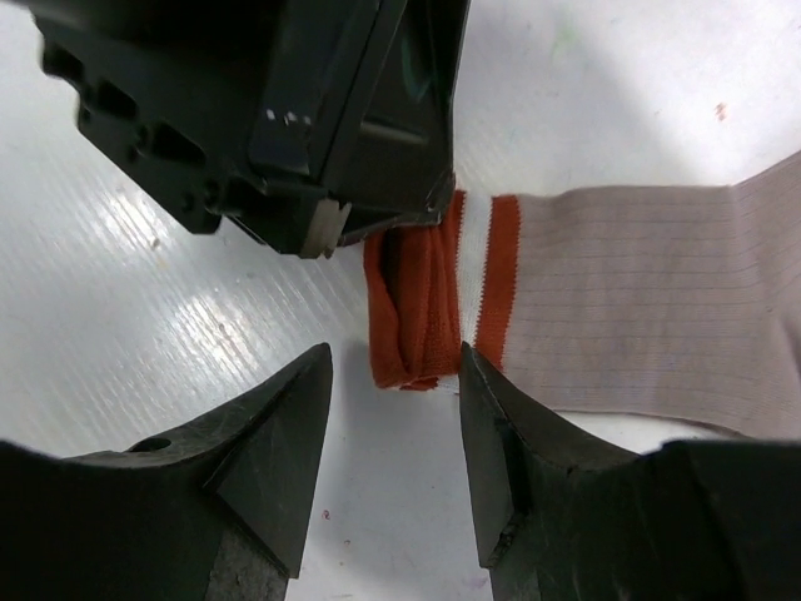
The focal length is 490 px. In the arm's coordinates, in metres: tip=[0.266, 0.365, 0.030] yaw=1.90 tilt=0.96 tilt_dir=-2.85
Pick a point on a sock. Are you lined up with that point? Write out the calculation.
Sock: pixel (646, 301)
Spot straight below the gripper: (393, 357)
Gap right in the image ≈ 0.091 m
Gap up in the image ≈ 0.019 m
Image right, in the arm's axes = (cos(yaw), sin(yaw)) = (cos(1.90), sin(1.90)) = (-0.323, 0.946)
Image up, in the arm's axes = (-sin(yaw), cos(yaw)) = (-0.946, -0.323)
Move = gap right * image right + gap up * image up = 0.091 * (-0.323, 0.946) + 0.019 * (-0.946, -0.323) = (-0.047, 0.080) m
Goal = tip + move = (0.266, 0.365) + (-0.047, 0.080) = (0.219, 0.445) m
Length of the move = sqrt((-0.047)^2 + 0.080^2) = 0.093 m
Lined up (within 0.02 m)? 0.093 >= 0.02, so no
